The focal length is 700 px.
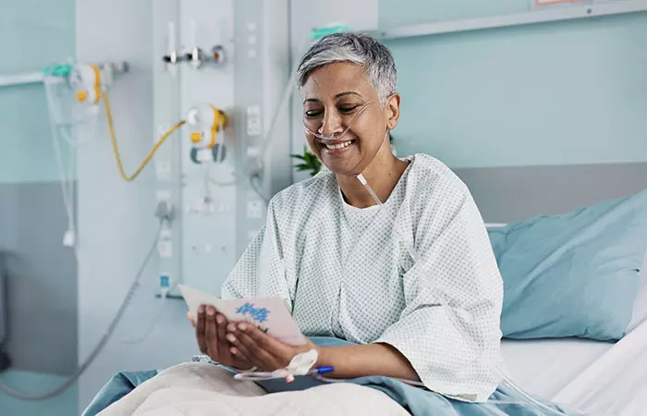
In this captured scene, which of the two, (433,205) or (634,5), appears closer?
(433,205)

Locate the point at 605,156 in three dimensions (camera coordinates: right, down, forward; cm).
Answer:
(93, -17, 229)

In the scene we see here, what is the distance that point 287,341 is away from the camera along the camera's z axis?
3.85ft

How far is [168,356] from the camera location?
2.99m

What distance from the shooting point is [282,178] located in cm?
278

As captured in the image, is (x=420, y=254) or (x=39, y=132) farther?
(x=39, y=132)

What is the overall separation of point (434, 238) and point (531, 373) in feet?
1.80

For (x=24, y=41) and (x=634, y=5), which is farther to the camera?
(x=24, y=41)

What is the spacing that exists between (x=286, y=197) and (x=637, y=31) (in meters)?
1.38

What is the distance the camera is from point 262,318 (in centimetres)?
113

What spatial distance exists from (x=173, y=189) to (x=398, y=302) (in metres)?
1.76

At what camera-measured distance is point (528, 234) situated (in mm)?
2076

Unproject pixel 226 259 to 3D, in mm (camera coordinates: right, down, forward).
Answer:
(-384, 204, 2773)

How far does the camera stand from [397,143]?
2602mm

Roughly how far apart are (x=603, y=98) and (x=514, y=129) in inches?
11.8

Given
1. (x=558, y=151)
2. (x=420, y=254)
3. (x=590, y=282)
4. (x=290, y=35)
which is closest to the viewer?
(x=420, y=254)

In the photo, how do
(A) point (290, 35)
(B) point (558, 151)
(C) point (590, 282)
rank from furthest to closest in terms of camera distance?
(A) point (290, 35) > (B) point (558, 151) > (C) point (590, 282)

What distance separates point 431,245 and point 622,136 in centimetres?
123

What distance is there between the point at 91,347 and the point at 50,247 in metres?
0.51

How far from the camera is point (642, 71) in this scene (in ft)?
7.33

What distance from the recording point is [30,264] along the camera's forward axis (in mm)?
2752

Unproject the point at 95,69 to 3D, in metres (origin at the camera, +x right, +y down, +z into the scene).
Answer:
(-0.96, -0.58, 2.95)

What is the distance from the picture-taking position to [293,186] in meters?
1.63
